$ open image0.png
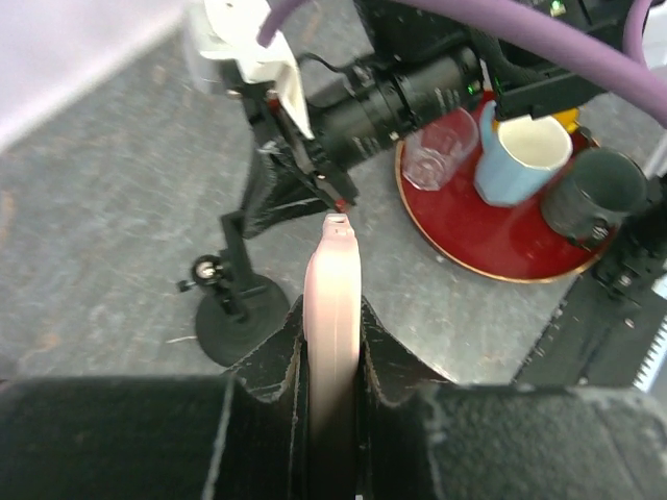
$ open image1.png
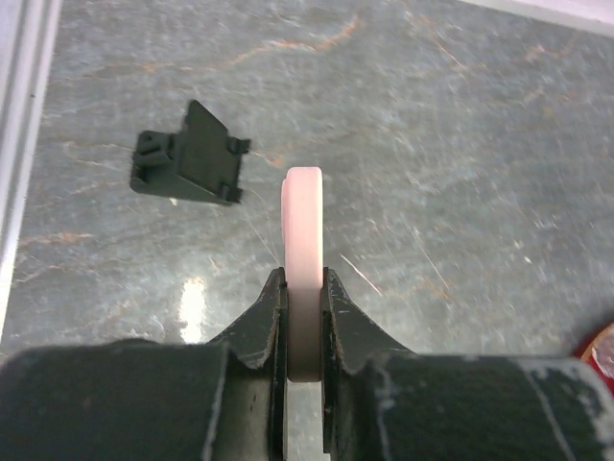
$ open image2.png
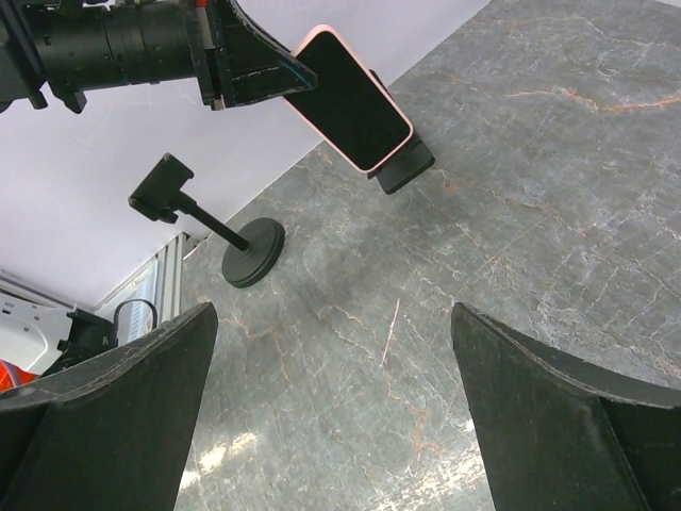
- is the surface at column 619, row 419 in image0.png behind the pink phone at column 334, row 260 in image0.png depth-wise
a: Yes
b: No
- b
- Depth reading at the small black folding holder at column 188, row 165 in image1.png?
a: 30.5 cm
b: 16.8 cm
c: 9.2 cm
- a
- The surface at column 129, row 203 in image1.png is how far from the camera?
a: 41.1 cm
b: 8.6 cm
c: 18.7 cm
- a
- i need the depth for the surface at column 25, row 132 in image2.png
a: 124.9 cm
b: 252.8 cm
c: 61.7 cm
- c
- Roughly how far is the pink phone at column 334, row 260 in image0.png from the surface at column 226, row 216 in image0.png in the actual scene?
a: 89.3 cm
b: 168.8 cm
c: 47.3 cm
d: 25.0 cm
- d
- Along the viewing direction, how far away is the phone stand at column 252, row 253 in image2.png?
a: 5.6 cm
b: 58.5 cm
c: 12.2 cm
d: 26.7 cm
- b
